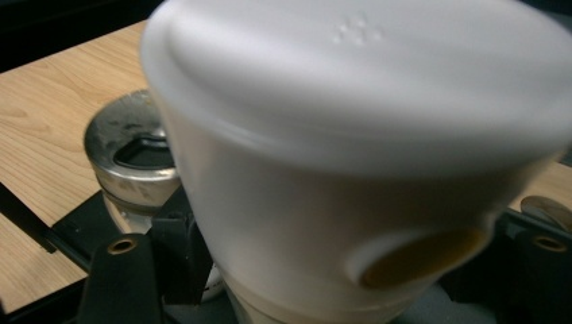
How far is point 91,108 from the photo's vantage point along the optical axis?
28.6 cm

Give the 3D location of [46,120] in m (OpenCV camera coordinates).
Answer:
(-0.221, -0.038, 0.269)

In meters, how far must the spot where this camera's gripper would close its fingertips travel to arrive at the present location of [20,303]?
0.187

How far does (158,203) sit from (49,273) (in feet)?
0.493

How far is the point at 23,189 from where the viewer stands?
219mm

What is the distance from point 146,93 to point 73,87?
10.10 inches

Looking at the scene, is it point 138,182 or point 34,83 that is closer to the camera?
point 138,182

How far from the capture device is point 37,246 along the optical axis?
19.2 cm

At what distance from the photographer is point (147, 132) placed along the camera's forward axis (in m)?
0.103

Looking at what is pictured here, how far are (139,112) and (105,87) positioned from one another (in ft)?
0.825

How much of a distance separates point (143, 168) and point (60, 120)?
0.245m

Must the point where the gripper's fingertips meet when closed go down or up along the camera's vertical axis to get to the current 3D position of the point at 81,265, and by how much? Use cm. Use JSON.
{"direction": "down", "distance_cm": 5.5}

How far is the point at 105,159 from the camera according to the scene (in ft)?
0.311

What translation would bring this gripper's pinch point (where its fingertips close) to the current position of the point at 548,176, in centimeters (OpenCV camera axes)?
(24.1, 0.7, 16.5)

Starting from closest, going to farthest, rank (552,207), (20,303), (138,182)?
(138,182) → (20,303) → (552,207)

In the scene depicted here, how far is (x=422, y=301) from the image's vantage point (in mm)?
177

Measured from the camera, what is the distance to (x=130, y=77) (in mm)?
325

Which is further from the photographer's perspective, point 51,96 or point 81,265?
point 51,96

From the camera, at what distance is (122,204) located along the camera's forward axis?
101 mm

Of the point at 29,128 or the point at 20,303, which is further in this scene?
the point at 29,128

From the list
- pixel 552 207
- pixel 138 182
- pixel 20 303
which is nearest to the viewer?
pixel 138 182

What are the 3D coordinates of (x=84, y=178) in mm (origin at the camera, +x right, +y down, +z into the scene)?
(-159, 13, 230)

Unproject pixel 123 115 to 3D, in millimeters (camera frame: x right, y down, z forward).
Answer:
(-60, -17, 107)

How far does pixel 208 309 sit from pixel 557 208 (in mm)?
293

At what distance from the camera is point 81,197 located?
0.716 feet

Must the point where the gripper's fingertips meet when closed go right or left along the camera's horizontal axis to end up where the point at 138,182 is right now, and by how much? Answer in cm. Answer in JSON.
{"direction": "left", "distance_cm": 5.5}

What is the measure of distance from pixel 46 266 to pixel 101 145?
0.143m
